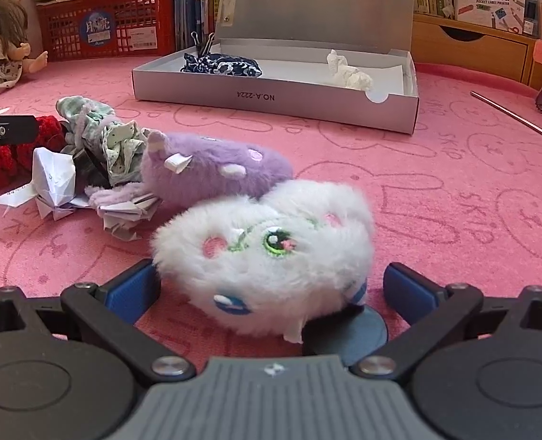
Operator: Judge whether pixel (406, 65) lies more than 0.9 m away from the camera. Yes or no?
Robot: no
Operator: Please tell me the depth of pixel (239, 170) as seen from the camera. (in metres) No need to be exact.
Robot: 0.15
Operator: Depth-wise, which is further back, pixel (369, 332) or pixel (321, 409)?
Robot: pixel (369, 332)
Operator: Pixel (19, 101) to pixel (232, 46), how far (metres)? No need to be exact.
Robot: 0.34
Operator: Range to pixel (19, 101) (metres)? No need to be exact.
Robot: 0.41
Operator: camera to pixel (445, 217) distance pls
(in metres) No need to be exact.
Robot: 0.20
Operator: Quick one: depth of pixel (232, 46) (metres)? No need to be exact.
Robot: 0.50
